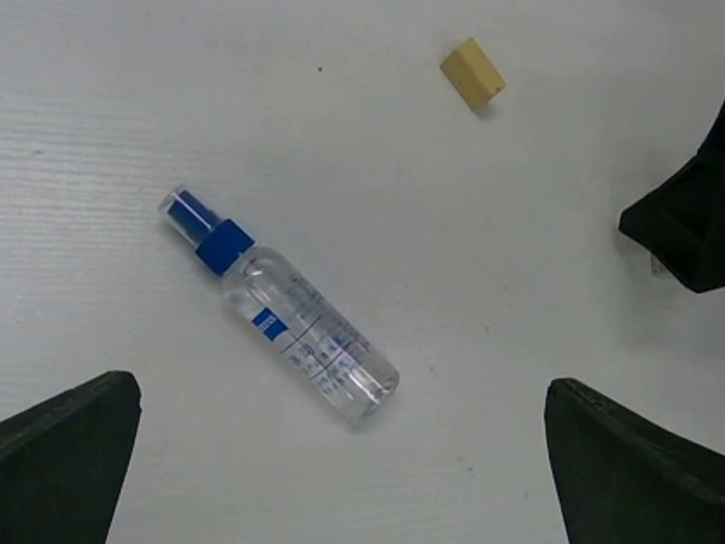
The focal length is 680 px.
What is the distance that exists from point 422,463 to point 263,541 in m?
0.09

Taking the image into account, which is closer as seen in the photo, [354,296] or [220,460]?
[220,460]

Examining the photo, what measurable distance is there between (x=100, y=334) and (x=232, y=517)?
0.10 meters

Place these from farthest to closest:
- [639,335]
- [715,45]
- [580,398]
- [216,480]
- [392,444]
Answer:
[715,45], [639,335], [392,444], [216,480], [580,398]

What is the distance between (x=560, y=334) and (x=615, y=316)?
0.132 ft

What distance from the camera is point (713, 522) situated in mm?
76

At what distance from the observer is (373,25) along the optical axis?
36.6 cm

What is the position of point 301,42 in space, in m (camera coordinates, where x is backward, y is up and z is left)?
(-0.350, 0.116, 0.031)

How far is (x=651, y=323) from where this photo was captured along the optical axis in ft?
1.28

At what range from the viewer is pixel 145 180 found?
30.9cm

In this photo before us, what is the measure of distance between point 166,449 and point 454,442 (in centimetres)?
13.9

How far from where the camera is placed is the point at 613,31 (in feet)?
1.40

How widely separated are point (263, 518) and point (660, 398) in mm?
236

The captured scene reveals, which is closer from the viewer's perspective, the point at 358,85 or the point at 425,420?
the point at 425,420

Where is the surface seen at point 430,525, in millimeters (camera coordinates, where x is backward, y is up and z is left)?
(-321, -124, -33)

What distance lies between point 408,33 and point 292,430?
22.0 cm

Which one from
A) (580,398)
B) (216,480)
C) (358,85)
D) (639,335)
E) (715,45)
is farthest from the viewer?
(715,45)

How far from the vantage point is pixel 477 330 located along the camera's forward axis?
35.1cm

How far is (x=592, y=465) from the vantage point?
0.12 m

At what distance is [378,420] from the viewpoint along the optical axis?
1.060 feet

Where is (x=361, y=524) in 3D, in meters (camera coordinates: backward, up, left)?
(-0.310, -0.118, 0.000)

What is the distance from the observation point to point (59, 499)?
0.11 metres

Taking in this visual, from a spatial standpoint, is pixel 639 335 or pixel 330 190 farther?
pixel 639 335
